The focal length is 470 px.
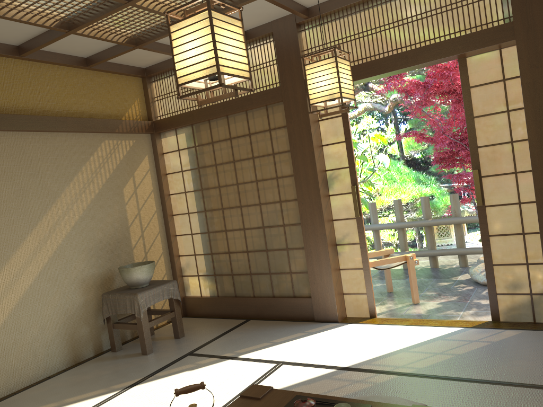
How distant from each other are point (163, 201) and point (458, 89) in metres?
4.07

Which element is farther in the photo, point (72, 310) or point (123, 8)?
point (72, 310)

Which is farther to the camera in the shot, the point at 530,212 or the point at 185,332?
the point at 185,332

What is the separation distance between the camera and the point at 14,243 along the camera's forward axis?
4119 millimetres

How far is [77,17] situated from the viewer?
3.72 metres

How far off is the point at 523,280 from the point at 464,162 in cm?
323

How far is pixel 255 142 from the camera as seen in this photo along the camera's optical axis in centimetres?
494

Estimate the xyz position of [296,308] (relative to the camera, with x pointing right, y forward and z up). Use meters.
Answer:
(0.26, 4.85, -1.08)

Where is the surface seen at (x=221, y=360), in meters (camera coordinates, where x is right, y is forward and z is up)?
(-0.42, 3.98, -1.33)

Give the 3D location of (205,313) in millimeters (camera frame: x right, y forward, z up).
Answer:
(-775, 5524, -1299)

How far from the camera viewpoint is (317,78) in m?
2.83

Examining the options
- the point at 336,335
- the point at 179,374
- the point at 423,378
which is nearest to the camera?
the point at 423,378

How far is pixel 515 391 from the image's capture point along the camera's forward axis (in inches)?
109

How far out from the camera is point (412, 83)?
20.8 feet

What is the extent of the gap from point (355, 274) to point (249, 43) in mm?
2585

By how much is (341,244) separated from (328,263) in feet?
0.86

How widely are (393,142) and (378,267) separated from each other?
215 inches

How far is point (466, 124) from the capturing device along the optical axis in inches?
155

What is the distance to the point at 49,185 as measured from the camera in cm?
445

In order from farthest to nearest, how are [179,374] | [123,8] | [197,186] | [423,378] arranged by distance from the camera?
[197,186], [179,374], [123,8], [423,378]

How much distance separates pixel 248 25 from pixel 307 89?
6.85ft

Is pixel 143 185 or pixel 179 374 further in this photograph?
pixel 143 185

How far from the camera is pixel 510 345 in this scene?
135 inches
